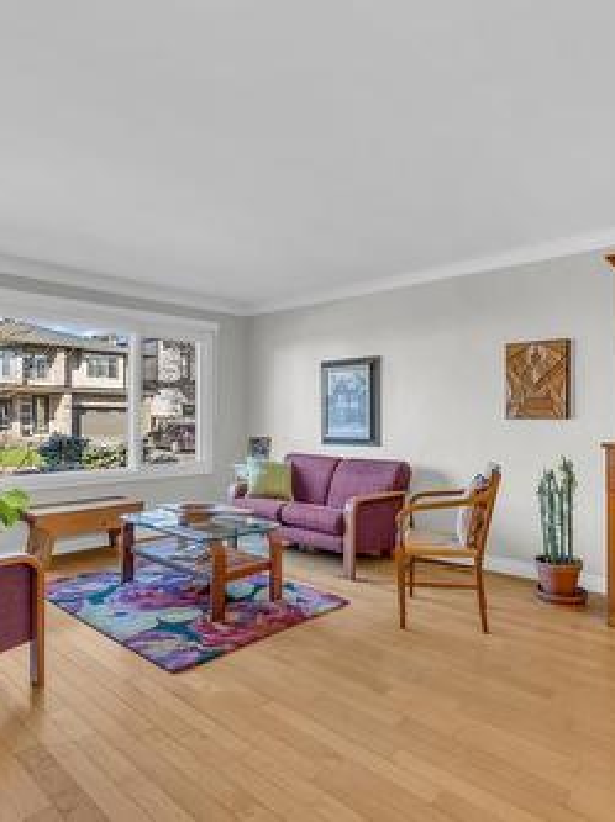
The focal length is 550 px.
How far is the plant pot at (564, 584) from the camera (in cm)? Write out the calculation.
Endpoints: (537, 591), (587, 591)
Actual size ≈ 31.8 cm
Size in pixels = 587 - 537 = 50 px
Distance = focal length * actual size / size in pixels = 550 * 31.8 / 50 = 349.8 cm
